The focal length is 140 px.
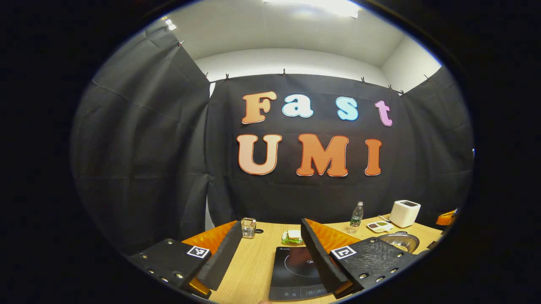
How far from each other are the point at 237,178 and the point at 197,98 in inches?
34.76

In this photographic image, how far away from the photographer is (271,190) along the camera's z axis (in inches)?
37.24

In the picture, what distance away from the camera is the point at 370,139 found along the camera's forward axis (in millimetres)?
878

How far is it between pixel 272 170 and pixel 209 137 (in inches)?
24.89

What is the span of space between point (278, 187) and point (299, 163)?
0.797 feet

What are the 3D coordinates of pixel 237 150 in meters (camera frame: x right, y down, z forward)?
(-0.259, -0.034, 1.065)

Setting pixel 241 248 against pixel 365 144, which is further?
pixel 365 144

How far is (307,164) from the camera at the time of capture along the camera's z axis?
3.071ft

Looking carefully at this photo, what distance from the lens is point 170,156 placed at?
2.314 ft

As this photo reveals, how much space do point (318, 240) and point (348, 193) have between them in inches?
37.72

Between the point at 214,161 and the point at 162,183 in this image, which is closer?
the point at 162,183

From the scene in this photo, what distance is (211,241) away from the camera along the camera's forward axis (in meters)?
0.09

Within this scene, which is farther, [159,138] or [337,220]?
[337,220]

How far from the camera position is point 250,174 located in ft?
3.27

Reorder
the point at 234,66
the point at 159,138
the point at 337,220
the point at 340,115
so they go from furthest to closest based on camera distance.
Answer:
the point at 234,66 > the point at 340,115 > the point at 337,220 > the point at 159,138

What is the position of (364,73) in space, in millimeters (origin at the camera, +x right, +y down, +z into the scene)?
(1378, -1341, 1253)

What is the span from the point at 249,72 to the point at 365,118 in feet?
4.52

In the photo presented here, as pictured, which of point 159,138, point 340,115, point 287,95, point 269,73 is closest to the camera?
point 159,138

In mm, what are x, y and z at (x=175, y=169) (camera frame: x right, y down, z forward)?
(-633, 114, 748)

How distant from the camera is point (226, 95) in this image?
3.982ft

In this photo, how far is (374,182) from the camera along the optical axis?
2.679ft

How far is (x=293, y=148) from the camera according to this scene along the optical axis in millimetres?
976

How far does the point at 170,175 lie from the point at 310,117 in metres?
1.12
